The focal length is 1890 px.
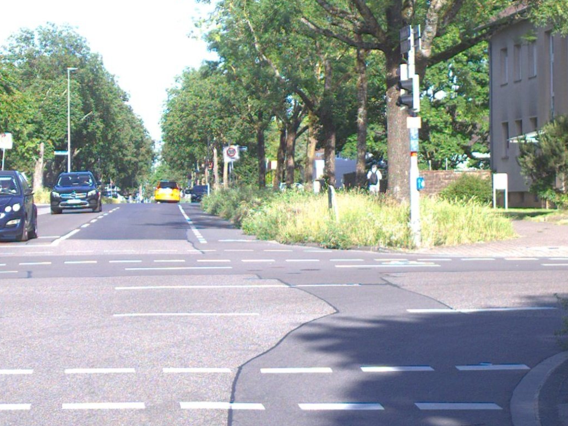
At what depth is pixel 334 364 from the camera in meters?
13.9

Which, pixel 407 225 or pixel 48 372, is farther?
pixel 407 225

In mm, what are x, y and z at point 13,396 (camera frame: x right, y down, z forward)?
(-1723, 1165, 11979)

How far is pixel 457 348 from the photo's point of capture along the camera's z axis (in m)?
15.1

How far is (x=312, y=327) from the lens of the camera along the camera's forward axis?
17.0 meters

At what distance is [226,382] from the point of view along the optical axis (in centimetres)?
1277

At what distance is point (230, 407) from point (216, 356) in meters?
3.06

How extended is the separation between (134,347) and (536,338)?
342 cm

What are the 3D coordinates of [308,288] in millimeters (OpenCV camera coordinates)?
(287, 889, 22300)

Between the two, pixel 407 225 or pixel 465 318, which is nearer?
pixel 465 318

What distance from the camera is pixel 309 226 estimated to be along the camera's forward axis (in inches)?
1441

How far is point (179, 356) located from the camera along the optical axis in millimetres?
14633

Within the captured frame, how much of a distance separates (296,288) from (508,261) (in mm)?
6944

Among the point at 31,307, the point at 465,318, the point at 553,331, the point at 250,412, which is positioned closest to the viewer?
the point at 250,412

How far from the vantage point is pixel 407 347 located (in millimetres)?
15039

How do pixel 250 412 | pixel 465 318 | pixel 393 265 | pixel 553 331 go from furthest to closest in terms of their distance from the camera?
1. pixel 393 265
2. pixel 465 318
3. pixel 553 331
4. pixel 250 412

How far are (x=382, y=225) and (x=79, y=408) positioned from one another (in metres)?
22.6

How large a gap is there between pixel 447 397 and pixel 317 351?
113 inches

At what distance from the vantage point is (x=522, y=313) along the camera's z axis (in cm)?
1875

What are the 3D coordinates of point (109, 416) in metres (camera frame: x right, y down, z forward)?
(-1.03, 1.19, 11.11)

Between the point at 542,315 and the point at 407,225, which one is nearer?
the point at 542,315

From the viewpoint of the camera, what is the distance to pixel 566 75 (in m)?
64.7

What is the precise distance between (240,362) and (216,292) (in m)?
7.79
